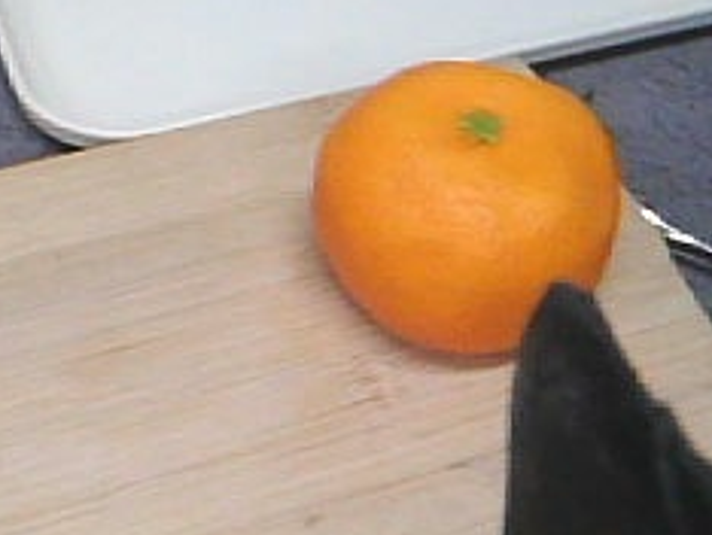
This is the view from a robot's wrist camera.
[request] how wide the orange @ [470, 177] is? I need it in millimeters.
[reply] 72 mm
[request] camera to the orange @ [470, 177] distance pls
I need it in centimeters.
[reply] 34.7 cm
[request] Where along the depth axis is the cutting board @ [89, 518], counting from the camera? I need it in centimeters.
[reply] 34.1 cm
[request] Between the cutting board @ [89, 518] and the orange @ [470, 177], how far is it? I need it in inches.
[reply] 4.6 in
